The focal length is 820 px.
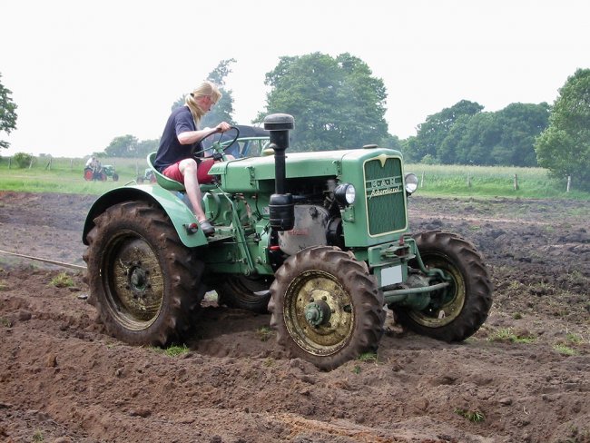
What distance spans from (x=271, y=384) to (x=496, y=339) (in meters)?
2.77

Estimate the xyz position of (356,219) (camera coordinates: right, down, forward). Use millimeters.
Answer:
(496, -18, 6633)

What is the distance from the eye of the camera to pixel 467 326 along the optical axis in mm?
7125

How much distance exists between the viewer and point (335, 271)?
616cm

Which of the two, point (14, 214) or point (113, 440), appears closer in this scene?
point (113, 440)

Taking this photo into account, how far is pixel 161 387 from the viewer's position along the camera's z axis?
559 centimetres

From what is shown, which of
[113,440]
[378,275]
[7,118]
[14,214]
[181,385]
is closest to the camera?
[113,440]

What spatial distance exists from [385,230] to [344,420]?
2.29m

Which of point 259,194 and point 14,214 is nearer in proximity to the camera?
point 259,194

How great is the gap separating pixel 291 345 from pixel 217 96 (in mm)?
2575

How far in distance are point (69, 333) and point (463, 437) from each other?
13.4ft

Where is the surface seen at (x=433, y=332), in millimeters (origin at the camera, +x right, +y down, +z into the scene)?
(1234, 991, 7305)

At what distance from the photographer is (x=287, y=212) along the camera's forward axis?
6.70 metres

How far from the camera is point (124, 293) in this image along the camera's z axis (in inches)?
301

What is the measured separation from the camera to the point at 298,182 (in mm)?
7113

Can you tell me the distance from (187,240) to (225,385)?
1780 mm

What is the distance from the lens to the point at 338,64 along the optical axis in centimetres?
4138

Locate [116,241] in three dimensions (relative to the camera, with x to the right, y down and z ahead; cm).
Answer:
(-164, 18, 755)

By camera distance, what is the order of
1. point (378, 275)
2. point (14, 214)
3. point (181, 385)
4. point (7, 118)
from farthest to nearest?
point (7, 118)
point (14, 214)
point (378, 275)
point (181, 385)

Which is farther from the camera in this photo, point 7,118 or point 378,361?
point 7,118

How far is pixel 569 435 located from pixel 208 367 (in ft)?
8.39

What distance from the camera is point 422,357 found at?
6.22 m

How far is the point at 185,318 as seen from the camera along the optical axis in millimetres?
7086
